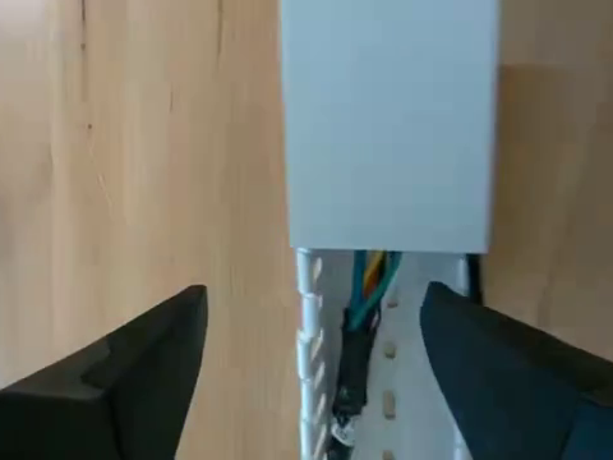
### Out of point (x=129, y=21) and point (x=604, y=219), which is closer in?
point (x=604, y=219)

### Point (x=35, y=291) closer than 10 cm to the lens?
no

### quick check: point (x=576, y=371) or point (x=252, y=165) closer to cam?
point (x=576, y=371)

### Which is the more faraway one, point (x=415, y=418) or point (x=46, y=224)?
point (x=46, y=224)

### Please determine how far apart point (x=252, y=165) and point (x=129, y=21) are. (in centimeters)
about 7.7 cm

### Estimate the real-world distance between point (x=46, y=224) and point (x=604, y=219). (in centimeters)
about 23.0 cm

